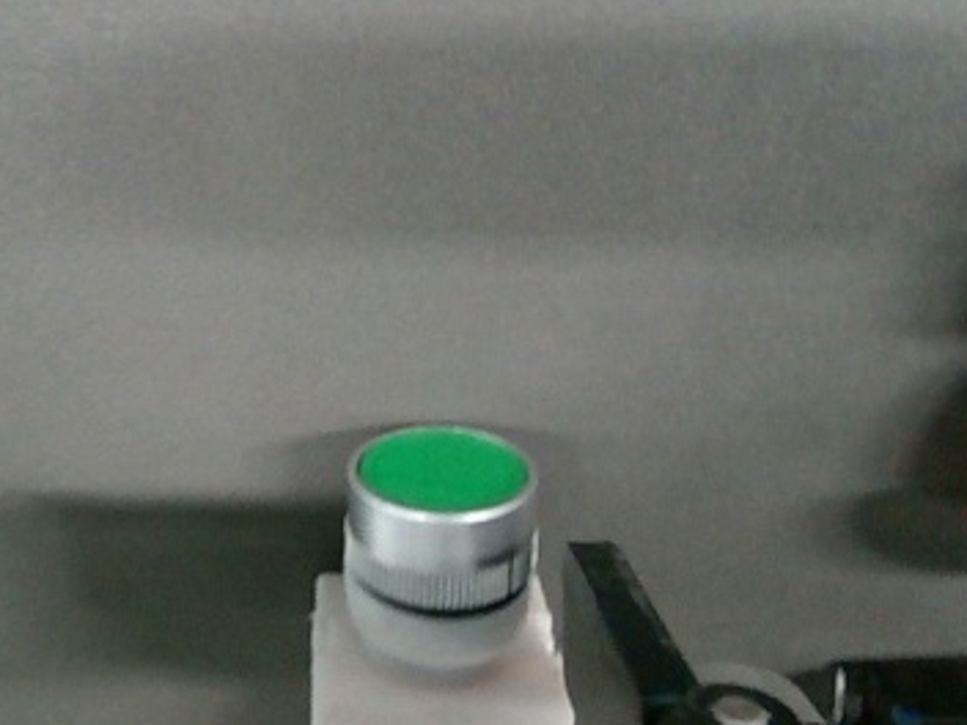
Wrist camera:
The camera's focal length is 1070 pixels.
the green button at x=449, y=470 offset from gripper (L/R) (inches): right: 1.1
